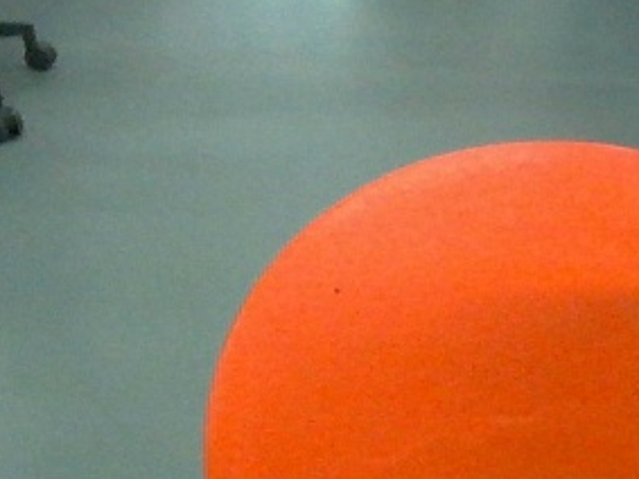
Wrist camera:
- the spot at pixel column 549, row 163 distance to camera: 7cm
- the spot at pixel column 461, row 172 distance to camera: 7cm
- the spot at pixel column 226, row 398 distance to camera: 7cm
